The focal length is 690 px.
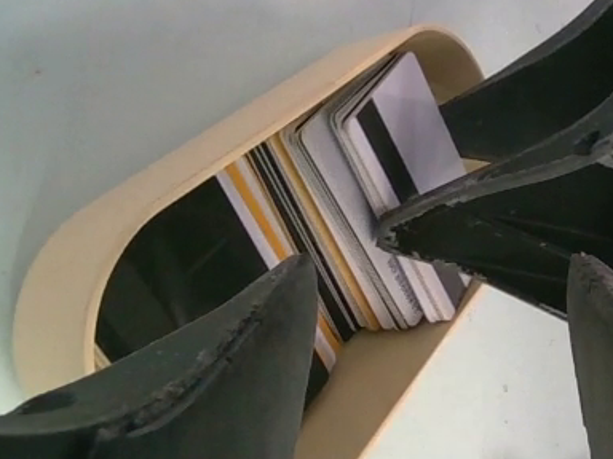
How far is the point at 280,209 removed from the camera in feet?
0.769

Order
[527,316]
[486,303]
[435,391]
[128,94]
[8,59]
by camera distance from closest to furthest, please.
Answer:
1. [8,59]
2. [128,94]
3. [435,391]
4. [486,303]
5. [527,316]

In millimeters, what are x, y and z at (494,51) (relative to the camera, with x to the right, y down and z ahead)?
(102, -97, 359)

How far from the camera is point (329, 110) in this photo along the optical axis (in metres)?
0.217

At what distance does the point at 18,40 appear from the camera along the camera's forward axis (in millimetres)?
192

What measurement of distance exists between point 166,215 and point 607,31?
152mm

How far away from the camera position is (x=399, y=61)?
9.34 inches

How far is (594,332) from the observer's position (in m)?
0.115

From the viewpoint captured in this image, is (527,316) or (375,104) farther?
(527,316)

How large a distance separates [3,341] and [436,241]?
12.0cm

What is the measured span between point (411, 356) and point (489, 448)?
13.7 cm

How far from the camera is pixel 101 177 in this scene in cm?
20.6

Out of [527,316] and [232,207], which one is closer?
[232,207]

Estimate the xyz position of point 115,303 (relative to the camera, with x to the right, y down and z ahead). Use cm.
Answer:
(-4.7, 1.8, 18.8)

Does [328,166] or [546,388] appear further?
[546,388]

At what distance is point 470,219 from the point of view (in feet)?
0.676

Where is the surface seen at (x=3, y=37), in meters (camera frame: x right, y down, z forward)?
(-0.075, -0.049, 0.189)

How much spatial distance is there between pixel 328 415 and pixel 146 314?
7.0cm

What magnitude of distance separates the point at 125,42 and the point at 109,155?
0.034m

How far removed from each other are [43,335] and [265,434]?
75 millimetres

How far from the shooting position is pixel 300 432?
227mm

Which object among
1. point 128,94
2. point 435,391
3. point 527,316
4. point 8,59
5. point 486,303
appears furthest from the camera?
point 527,316

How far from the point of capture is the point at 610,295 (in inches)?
4.29
